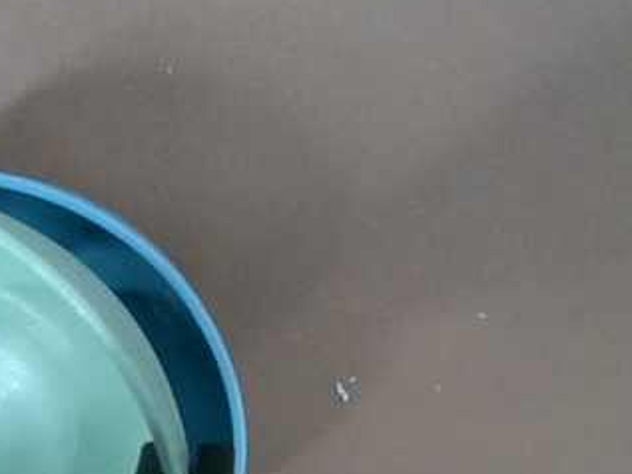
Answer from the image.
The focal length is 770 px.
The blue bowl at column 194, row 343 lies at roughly 21.4 cm from the camera.
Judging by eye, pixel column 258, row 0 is 21.6 cm from the camera.
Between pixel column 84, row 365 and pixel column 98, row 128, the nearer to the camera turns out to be pixel column 84, row 365.
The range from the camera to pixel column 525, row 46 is 22.6 cm.
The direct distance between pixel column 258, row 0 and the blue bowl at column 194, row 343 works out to 9.8 cm.
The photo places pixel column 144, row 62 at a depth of 21.6 cm.
